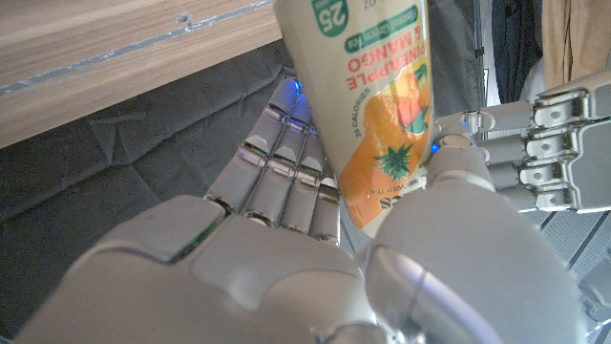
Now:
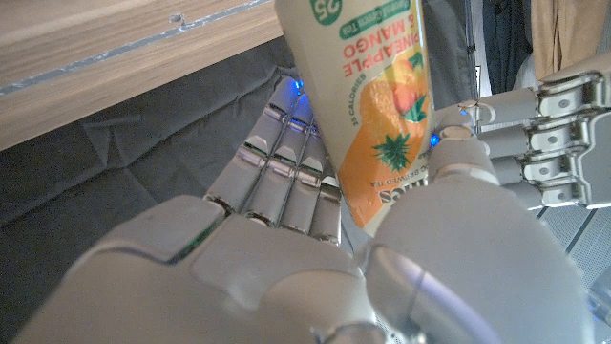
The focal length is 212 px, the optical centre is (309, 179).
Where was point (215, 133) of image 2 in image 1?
[219, 132]
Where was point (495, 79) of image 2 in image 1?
[502, 83]
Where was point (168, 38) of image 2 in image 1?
[174, 38]
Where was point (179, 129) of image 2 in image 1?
[183, 127]
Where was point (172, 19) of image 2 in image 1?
[178, 19]
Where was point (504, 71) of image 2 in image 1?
[513, 74]
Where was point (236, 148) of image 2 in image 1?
[237, 148]
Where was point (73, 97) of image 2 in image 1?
[80, 95]
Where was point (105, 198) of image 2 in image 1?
[109, 194]
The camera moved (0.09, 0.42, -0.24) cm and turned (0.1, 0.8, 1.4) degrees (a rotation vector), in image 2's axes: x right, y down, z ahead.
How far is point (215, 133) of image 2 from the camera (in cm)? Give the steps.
In image 1: (219, 132)
Lens distortion: small
Corrected for the turn = (219, 132) rotated by (-0.1, -0.8, -1.4) degrees = (214, 134)
Disparity in x = 214 - 215 = -1 px, too small to triangulate
Depth by eye ≈ 50.4 cm
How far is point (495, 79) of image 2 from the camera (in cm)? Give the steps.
In image 1: (502, 83)
Lens distortion: small, but non-square pixels can throw off triangulation
Depth by eye ≈ 141.2 cm
